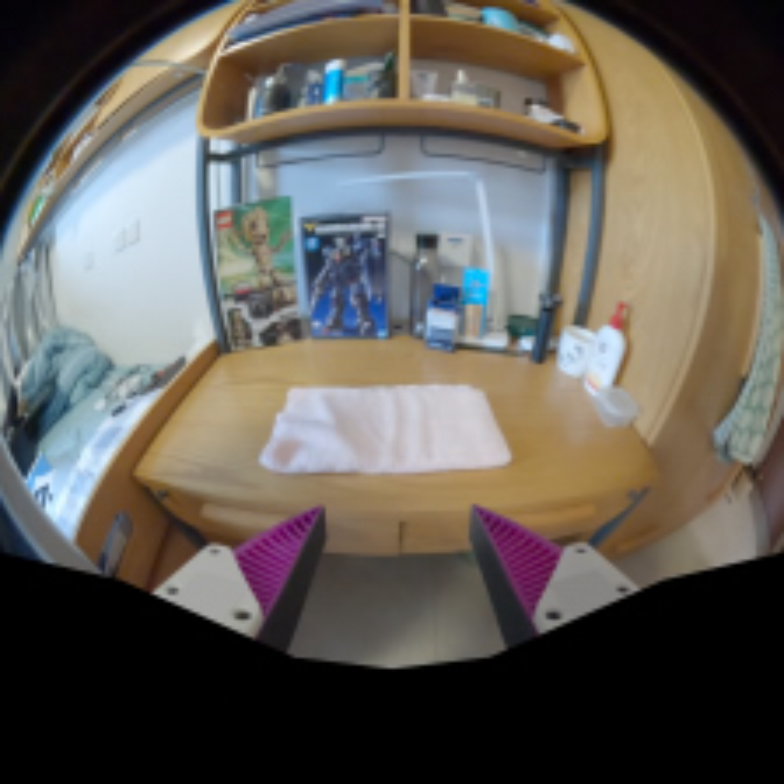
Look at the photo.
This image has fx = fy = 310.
Question: In the actual world, the white towel seen at (390, 428) is how far from the wooden desk seen at (211, 463)? Measure in mm. No need to be exact.
Answer: 288

Question: What's the distance to the white towel seen at (390, 428) from the camera position? Measure in mm. No need to be exact.
Answer: 464

Question: The white towel seen at (390, 428) — real length? Measure in mm. No need to be exact.
Answer: 352

